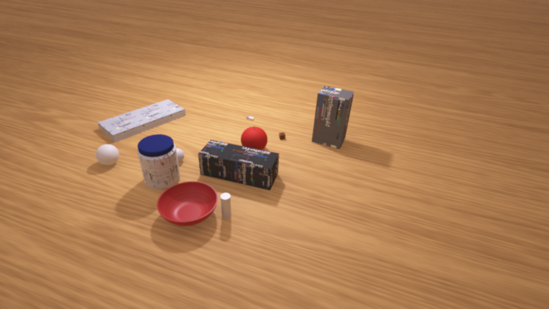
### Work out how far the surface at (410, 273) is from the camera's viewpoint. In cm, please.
64.1 centimetres

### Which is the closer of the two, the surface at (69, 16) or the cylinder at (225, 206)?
the cylinder at (225, 206)

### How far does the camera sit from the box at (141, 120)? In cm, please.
104.0 centimetres

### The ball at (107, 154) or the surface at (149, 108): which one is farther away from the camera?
the surface at (149, 108)

